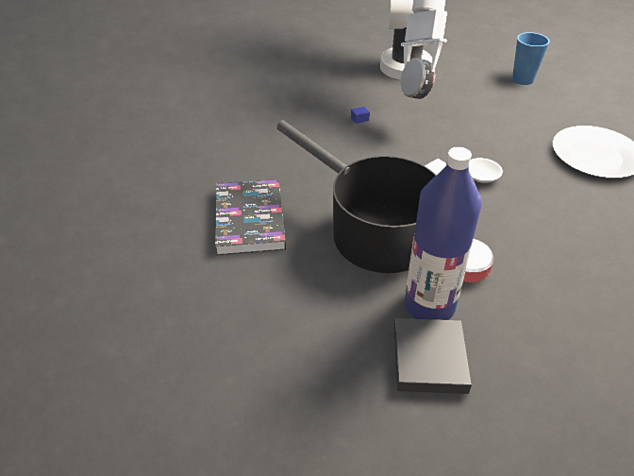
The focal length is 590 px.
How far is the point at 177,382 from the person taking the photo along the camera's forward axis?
0.90 metres

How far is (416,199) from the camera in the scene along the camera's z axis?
3.786ft

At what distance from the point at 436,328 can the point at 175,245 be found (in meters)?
0.51

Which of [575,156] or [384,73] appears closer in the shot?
[575,156]

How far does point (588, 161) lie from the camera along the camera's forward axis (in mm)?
1296

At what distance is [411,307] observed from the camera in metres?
0.98

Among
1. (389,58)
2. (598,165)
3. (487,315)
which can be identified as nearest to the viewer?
(487,315)

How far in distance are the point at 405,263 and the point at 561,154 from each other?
0.51 metres

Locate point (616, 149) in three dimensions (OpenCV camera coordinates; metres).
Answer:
(0.678, -0.199, 1.326)

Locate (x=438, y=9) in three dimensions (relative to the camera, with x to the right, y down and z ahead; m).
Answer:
(0.255, -0.479, 1.240)

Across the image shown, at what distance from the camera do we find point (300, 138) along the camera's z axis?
44.58 inches

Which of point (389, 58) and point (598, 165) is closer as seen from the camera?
point (598, 165)

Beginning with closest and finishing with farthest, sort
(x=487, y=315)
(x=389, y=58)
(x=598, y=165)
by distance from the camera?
(x=487, y=315) < (x=598, y=165) < (x=389, y=58)

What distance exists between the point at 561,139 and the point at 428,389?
0.76 meters

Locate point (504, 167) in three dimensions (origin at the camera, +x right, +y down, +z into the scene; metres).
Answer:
(0.409, -0.153, 1.285)

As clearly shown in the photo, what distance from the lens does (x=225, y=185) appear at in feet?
3.95

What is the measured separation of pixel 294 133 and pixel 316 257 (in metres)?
0.24

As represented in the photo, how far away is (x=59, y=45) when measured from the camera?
1.70 metres

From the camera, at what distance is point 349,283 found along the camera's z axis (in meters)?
1.04

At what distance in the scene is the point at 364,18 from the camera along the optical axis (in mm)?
1844

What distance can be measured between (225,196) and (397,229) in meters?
0.38

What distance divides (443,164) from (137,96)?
79.0 centimetres
